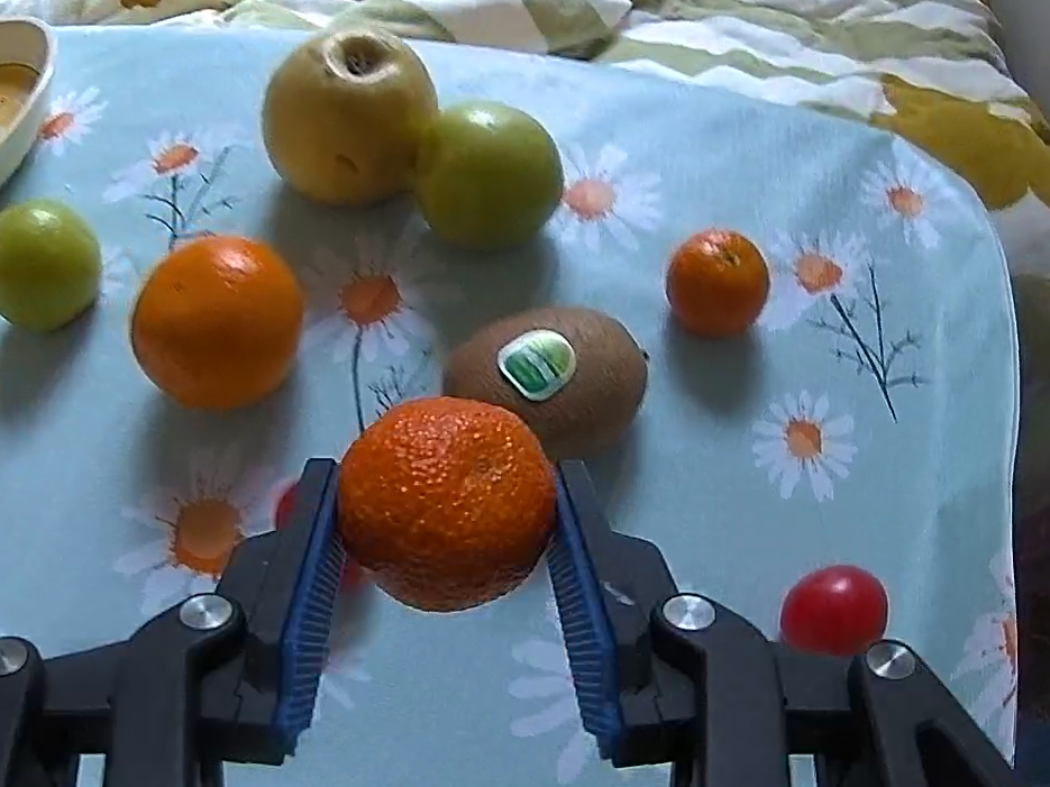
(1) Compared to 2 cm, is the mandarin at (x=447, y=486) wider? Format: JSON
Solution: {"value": true}
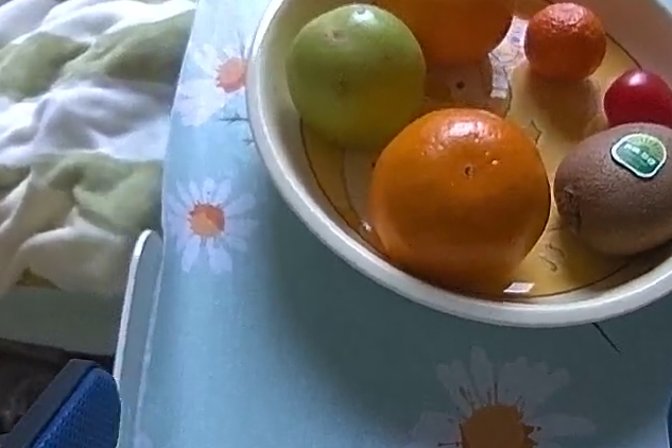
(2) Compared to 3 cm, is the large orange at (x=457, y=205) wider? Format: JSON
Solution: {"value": true}
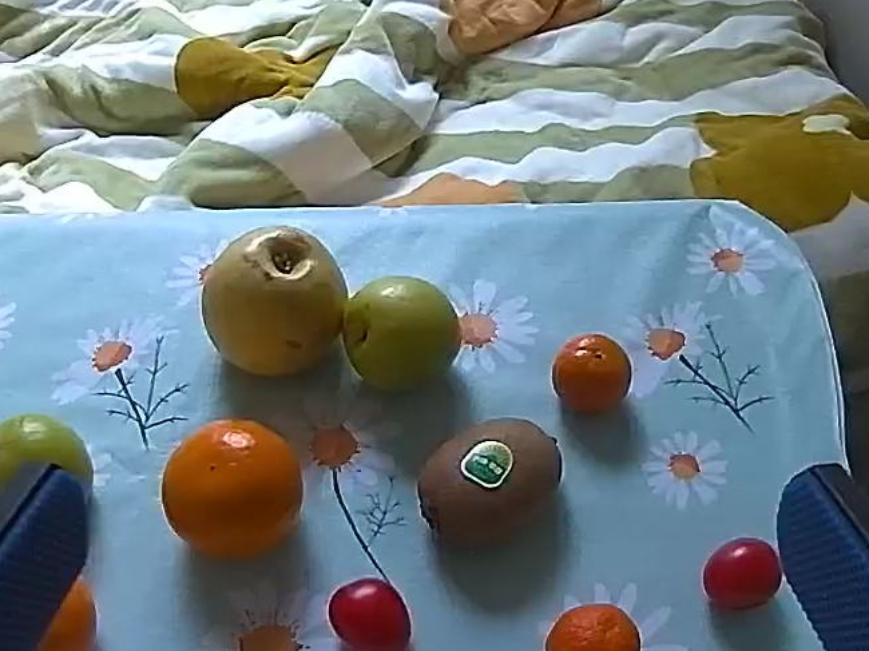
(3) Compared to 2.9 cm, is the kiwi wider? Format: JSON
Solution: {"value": true}
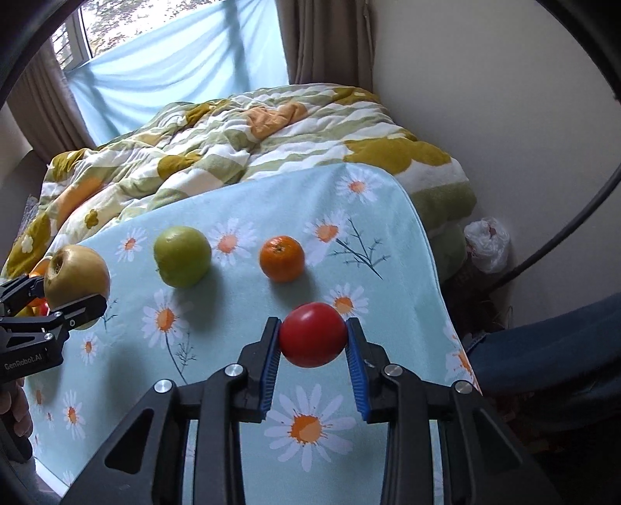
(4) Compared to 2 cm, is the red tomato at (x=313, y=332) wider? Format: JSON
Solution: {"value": true}
